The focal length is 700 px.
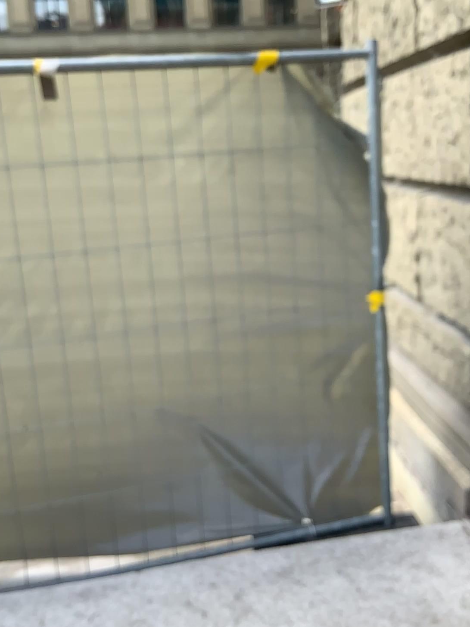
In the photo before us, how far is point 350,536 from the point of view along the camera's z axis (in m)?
2.53

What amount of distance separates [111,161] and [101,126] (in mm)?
138

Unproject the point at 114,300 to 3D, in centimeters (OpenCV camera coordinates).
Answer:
(-47, -5, 276)

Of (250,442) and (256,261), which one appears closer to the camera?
(256,261)

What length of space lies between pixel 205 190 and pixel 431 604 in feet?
5.12

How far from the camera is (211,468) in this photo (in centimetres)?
287

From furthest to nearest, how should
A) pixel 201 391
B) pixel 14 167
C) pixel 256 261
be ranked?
pixel 201 391
pixel 256 261
pixel 14 167

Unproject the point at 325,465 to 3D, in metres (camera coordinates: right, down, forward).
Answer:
(0.37, 0.62, 2.90)

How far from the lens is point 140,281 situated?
2736 mm

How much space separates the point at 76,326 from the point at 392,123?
5.32 feet

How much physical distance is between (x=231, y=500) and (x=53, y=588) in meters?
0.78

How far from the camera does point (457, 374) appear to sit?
262cm

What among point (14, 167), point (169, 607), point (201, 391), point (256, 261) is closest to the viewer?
point (169, 607)

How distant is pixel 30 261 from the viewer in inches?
104

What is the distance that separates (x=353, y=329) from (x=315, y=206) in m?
0.51

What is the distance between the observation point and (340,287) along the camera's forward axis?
2.72 metres

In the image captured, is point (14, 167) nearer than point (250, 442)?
Yes

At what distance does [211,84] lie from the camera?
7.84ft

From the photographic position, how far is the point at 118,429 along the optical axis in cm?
292

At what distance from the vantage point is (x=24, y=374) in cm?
281

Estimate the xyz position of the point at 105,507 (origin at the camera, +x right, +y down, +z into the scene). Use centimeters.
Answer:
(-53, 79, 293)

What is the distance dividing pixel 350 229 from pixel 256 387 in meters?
0.77

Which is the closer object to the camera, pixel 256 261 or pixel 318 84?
pixel 318 84
